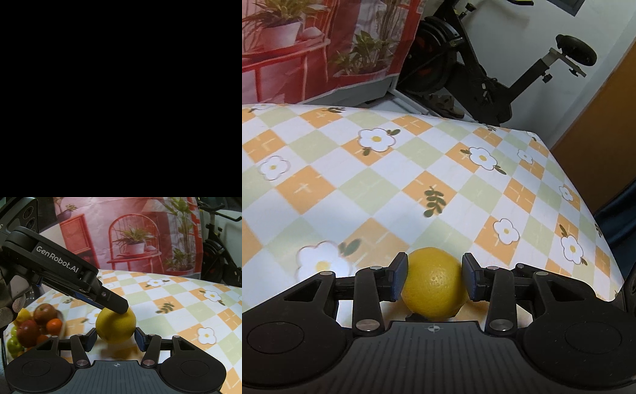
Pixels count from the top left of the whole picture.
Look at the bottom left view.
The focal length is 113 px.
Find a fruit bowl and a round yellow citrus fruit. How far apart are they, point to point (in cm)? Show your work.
Fruit bowl: pixel (61, 318), depth ~ 23.9 cm
Round yellow citrus fruit: pixel (115, 325), depth ~ 12.0 cm
Difference in the image plane ~ 12.7 cm
Depth difference = 23.9 - 12.0 = 11.9 cm
Distance = sqrt(difference in the image plane**2 + depth difference**2) = sqrt(12.7**2 + 11.9**2) = 17.4 cm
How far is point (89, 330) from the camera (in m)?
0.23
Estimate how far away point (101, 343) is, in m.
0.19
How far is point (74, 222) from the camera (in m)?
0.63
